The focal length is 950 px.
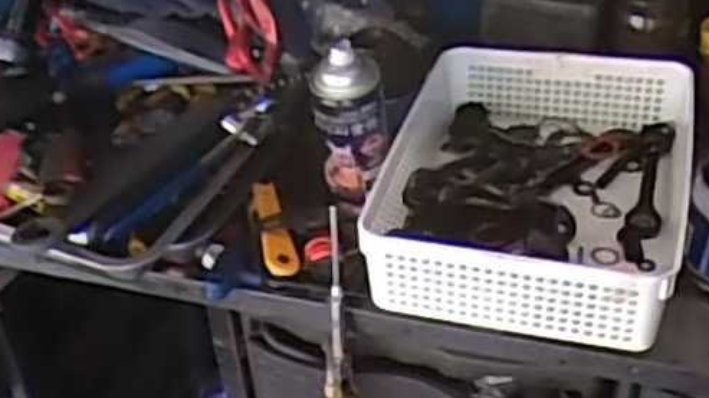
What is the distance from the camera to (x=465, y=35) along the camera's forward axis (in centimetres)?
101.5

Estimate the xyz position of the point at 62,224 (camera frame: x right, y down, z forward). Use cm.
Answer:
(-23.7, 2.1, 76.7)

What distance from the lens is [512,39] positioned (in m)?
0.986

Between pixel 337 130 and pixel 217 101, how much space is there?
141 mm

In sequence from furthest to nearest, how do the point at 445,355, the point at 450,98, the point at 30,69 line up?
the point at 450,98
the point at 30,69
the point at 445,355

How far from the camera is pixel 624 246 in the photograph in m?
0.827

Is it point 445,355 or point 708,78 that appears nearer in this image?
point 445,355

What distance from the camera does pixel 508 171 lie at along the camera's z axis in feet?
2.904

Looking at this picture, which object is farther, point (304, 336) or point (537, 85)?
point (537, 85)

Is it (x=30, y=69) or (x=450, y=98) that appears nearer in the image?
(x=30, y=69)

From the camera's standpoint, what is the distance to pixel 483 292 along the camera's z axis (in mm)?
737

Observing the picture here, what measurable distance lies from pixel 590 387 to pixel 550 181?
204mm

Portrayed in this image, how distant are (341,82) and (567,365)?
302 millimetres

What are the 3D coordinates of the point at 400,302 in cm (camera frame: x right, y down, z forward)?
(3.8, 8.5, 77.7)

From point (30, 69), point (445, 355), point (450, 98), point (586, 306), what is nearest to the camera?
point (586, 306)

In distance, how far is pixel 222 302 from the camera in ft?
2.760

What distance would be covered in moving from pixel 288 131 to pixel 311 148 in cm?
2.9

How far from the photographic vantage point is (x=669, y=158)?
922 millimetres

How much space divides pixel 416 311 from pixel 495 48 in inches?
12.77

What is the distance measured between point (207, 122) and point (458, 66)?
10.34 inches

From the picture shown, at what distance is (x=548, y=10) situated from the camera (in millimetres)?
973

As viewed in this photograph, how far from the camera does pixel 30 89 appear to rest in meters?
0.900

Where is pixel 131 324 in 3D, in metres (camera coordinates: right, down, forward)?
(-0.328, 0.184, 1.389)
